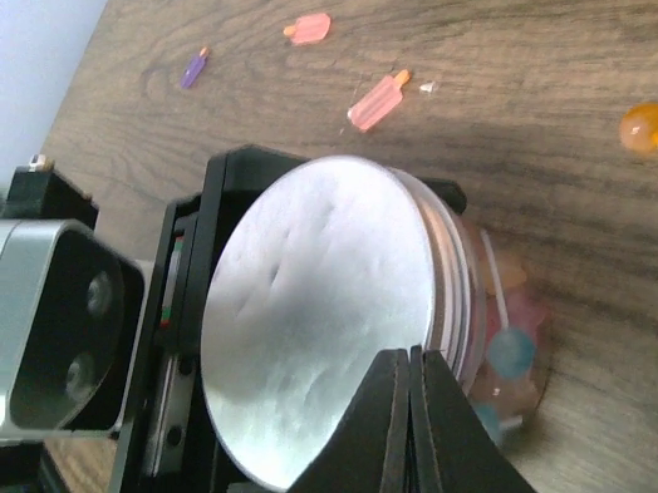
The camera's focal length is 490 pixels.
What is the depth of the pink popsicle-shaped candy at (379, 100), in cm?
23.5
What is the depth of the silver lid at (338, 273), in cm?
12.6
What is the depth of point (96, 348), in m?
0.113
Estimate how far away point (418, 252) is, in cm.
11.0
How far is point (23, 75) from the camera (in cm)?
57.7
